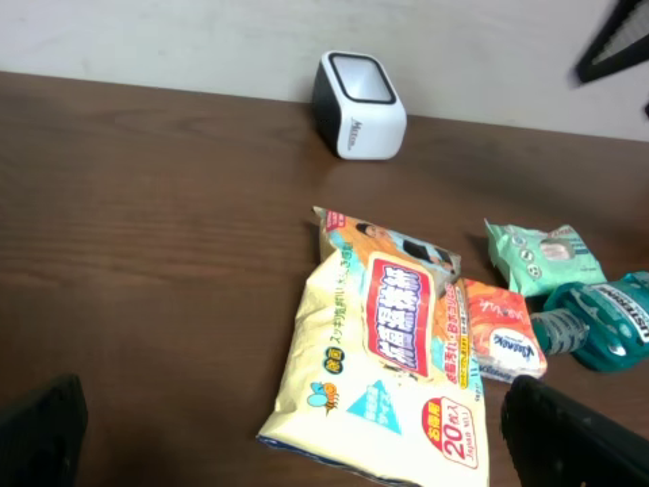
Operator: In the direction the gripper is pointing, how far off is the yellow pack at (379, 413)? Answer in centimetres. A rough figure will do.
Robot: About 10 cm.
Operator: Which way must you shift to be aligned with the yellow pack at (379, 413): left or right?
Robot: Right.
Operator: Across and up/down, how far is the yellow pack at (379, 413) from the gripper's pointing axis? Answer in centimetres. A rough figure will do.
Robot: Right: 5 cm, then down: 11 cm.
